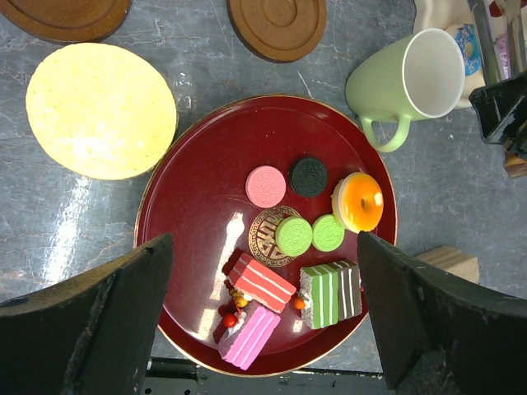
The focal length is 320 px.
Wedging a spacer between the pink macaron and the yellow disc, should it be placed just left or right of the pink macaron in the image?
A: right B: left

B

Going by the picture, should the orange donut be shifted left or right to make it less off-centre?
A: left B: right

A

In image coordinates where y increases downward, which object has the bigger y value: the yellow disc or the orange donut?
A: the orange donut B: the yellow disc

A

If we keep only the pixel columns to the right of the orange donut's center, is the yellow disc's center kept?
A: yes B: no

B

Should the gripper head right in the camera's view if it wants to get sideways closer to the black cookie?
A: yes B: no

A

